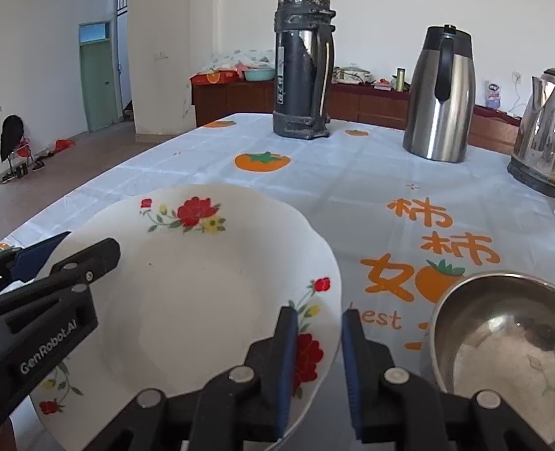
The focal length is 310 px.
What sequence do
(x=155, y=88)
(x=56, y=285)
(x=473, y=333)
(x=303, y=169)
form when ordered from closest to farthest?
(x=56, y=285) < (x=473, y=333) < (x=303, y=169) < (x=155, y=88)

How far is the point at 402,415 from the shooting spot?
5.8 cm

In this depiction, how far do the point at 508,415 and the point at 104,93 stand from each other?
6703 mm

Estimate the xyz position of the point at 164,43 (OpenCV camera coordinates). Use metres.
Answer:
(-1.404, -2.142, 2.964)

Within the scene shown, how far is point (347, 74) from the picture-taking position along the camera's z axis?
213.6 cm

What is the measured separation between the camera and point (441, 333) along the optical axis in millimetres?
126

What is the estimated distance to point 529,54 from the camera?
4.861ft

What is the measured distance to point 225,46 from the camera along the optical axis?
107.81 inches

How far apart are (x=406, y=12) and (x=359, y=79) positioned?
2.450 feet

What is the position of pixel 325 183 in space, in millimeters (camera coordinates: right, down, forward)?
(63, -56, 399)

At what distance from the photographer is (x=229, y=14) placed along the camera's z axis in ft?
8.313

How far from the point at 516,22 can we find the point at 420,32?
842mm

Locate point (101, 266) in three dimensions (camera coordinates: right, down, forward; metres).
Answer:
(-0.099, 0.021, 0.148)

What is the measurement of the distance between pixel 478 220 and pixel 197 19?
3.396 m

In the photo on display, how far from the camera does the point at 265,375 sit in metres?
0.077

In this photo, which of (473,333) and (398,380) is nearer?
(398,380)

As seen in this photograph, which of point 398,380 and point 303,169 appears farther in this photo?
point 303,169

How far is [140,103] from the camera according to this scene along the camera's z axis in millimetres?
3567

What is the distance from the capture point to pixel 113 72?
5057mm

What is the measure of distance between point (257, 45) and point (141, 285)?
9.874 feet

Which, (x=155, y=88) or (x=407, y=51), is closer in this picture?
(x=407, y=51)

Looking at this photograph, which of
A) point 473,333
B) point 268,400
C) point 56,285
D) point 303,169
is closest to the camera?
point 268,400

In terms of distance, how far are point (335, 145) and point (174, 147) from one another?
0.319m
